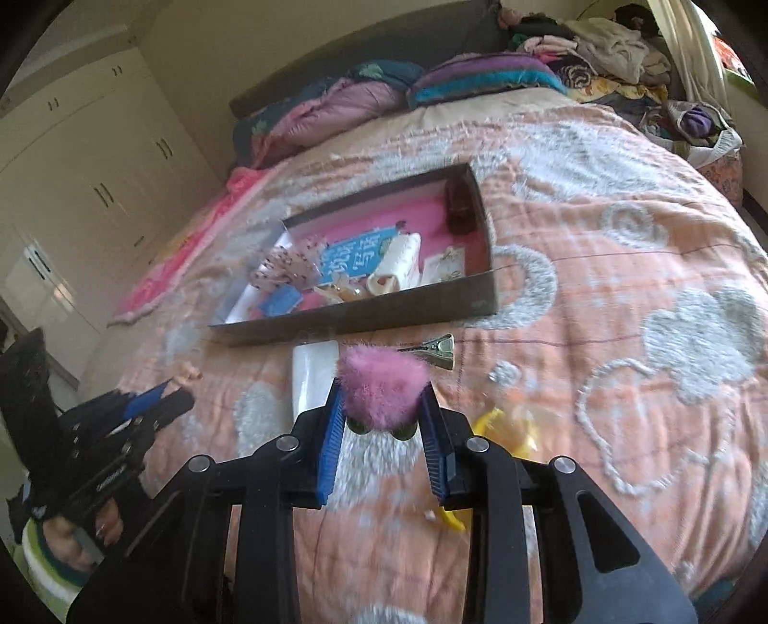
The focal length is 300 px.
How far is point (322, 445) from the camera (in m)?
0.08
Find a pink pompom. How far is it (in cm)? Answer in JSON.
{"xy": [382, 382], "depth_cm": 11.4}
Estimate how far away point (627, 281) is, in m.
0.17
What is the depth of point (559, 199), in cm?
26.1
